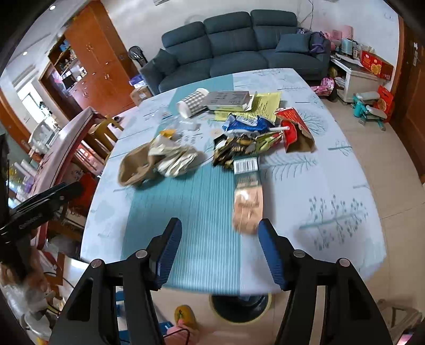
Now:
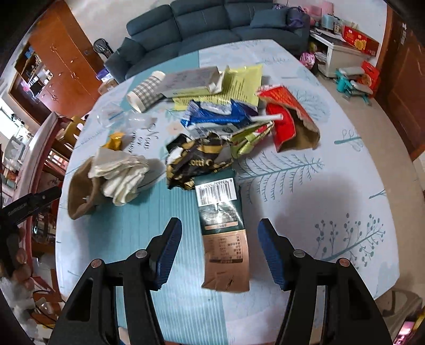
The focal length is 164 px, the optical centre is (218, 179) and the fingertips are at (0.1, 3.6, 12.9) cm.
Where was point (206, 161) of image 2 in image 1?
[241, 148]
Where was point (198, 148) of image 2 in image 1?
[236, 141]
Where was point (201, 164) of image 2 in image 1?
[238, 150]
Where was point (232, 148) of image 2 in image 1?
[256, 145]
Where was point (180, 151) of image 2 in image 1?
[224, 142]
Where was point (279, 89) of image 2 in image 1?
[290, 110]
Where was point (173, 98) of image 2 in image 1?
[215, 111]
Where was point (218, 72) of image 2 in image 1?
[249, 95]
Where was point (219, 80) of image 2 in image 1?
[250, 101]
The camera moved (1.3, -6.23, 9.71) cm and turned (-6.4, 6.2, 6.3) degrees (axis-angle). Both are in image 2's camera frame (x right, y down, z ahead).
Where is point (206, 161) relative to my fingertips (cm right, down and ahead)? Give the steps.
Match in image 1: (241, 148)
Lens distortion: small
Without the rotation = (241, 148) rotated by (6.4, -6.2, -6.3) degrees = (219, 127)
Parallax in y = 127 - 161 = -34 px
Pixels from centre = 127 - 179 = -52 px
Depth = (focal length · move down - pixels from centre · move ahead) / parallax = (164 · (-6.23) - (-52) · 9.71) / (-34) = (-1021.72 - (-504.92)) / (-34) = -516.8 / (-34) = 15.2 cm
Right of the camera = (x - centre x) · depth / focal length = (206 - 218) · 15.2 / 164 = -1.1 cm
Down from the camera = (y - centre y) · depth / focal length = (161 - 179) · 15.2 / 164 = -1.7 cm
From the fingertips = (right, down, depth) - fingertips = (-1.1, -1.7, 15.2) - (0.1, 3.6, 12.9) = (-1.2, -5.3, 2.3) cm
Is that point where the fingertips would close? no
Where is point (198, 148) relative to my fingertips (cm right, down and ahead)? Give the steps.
Match in image 1: (236, 141)
Lens distortion: small
Without the rotation = (236, 141) rotated by (6.4, -6.2, -6.3) degrees = (213, 121)
Parallax in y = 121 - 148 = -27 px
Pixels from centre = 121 - 179 = -58 px
Depth = (focal length · move down - pixels from centre · move ahead) / parallax = (164 · (-6.23) - (-58) · 9.71) / (-27) = (-1021.72 - (-563.18)) / (-27) = -458.54 / (-27) = 17.0 cm
Right of the camera = (x - centre x) · depth / focal length = (198 - 218) · 17.0 / 164 = -2.1 cm
Down from the camera = (y - centre y) · depth / focal length = (148 - 179) · 17.0 / 164 = -3.2 cm
From the fingertips = (right, down, depth) - fingertips = (-2.1, -3.2, 17.0) - (0.1, 3.6, 12.9) = (-2.2, -6.8, 4.1) cm
Is that point where the fingertips would close? no
